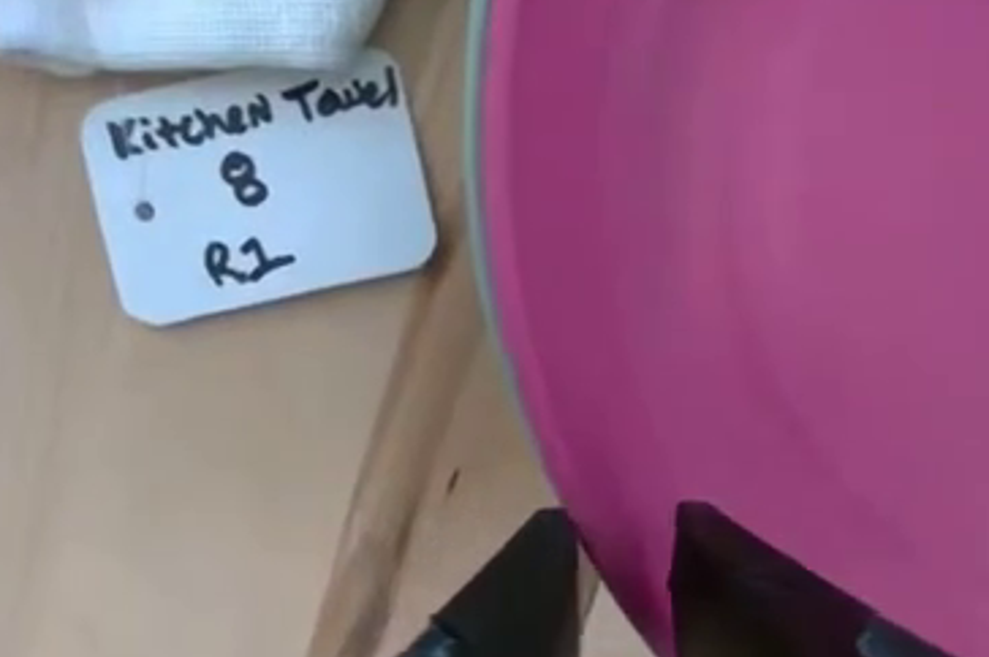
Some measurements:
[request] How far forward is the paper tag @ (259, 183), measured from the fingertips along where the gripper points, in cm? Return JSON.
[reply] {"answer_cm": 4.6}
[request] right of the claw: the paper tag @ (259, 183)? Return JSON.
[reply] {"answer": false}
